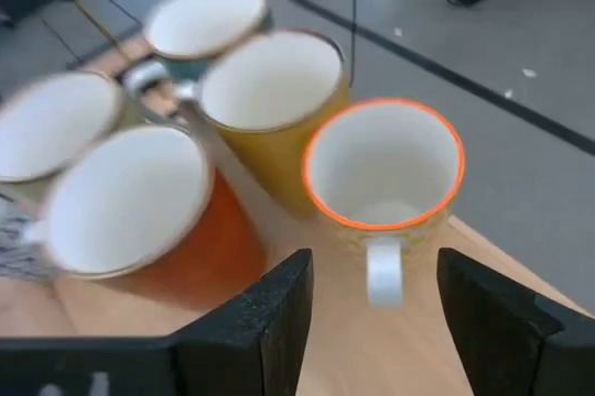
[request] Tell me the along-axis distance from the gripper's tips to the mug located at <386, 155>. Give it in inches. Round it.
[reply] approx. 5 inches
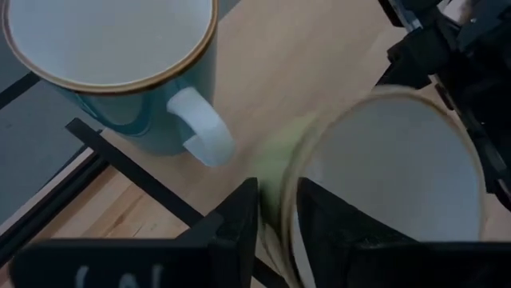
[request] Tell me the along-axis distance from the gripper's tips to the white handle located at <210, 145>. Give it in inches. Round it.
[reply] approx. 1 inch
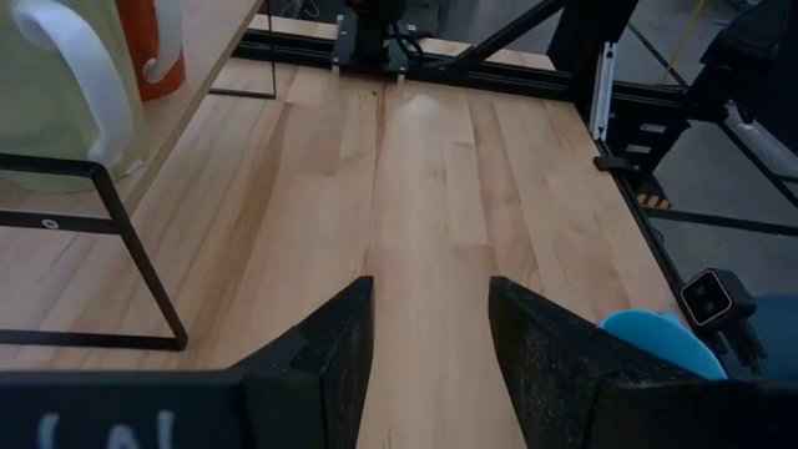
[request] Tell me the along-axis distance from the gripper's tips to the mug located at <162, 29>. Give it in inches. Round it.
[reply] approx. 7 inches
